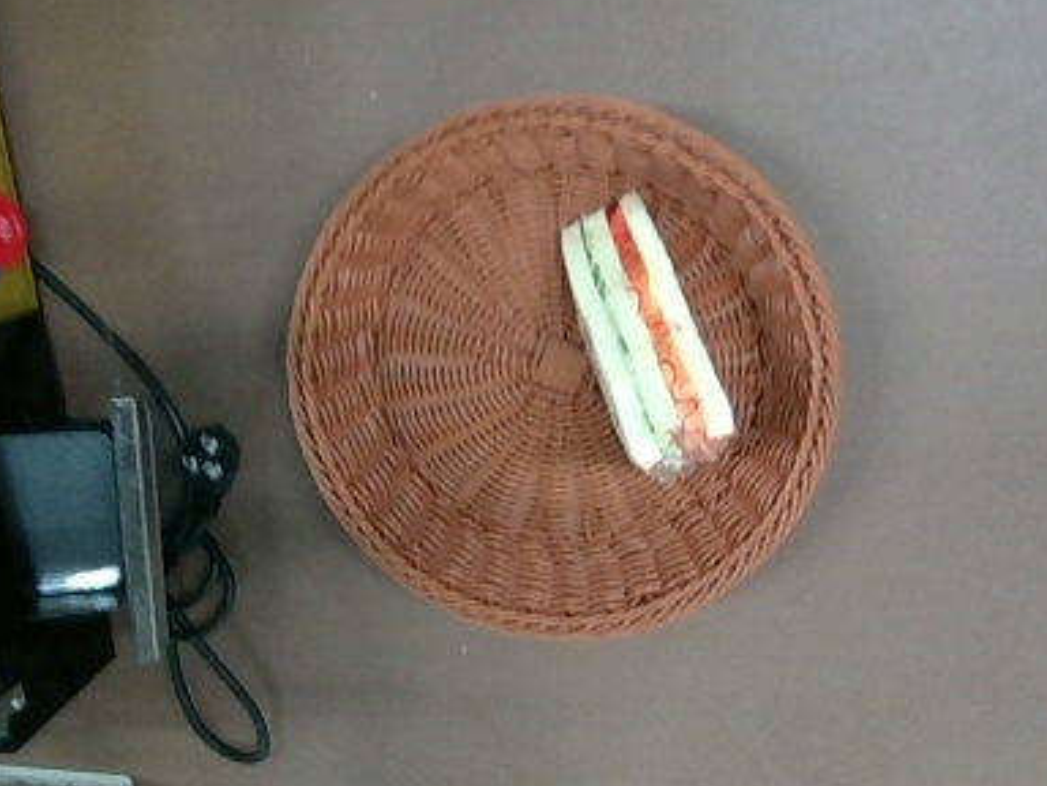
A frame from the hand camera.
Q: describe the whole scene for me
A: A round reddish-brown wicker basket sits on a plain grey-brown surface with a wrapped sandwich lying inside it, right of centre. Along the left edge there is black and metallic equipment with a looped black cable, plus a red part against a yellow strip.
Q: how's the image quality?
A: It's a bit soft and grainy, but the lighting is fairly even and the main items are easy to make out.
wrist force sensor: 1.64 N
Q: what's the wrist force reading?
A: 1.64 N
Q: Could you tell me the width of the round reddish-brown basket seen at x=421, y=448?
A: 292 mm.
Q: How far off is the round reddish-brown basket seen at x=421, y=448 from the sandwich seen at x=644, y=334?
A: 168 mm.
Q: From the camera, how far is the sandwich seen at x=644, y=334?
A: 509 mm.
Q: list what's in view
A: A wrapped sandwich, a round wicker basket, a black cable, and some dark equipment with a red part at the left edge.
